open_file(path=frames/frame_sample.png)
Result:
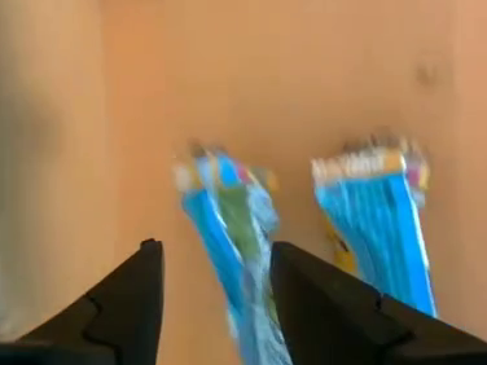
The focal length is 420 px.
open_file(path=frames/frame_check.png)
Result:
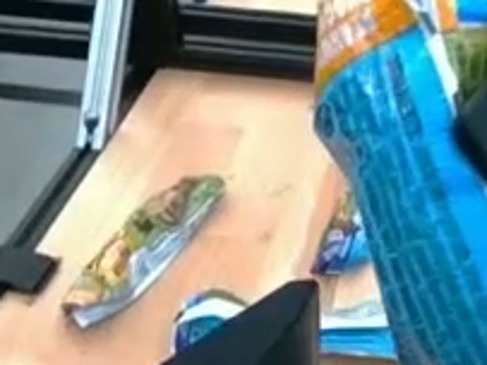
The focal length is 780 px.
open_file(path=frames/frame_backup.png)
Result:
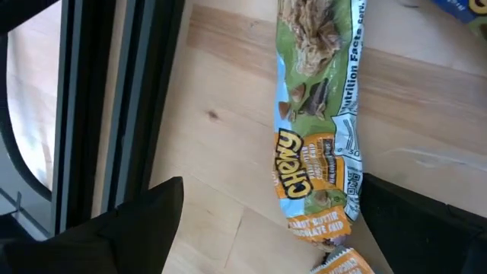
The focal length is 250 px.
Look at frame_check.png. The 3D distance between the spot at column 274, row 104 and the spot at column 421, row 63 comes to 0.51 metres.
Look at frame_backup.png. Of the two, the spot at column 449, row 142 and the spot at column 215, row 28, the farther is the spot at column 215, row 28.
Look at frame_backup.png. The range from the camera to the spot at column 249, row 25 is 0.13 metres.
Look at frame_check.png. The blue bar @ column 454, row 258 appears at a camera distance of 0.09 metres.
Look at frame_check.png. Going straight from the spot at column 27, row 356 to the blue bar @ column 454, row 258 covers 0.39 metres.
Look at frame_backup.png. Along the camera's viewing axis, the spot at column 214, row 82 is 0.15 metres out.
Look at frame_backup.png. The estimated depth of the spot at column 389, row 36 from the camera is 0.10 metres.
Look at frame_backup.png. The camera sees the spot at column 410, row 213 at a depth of 0.07 metres.
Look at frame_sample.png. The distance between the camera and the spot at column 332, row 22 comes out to 0.16 metres.
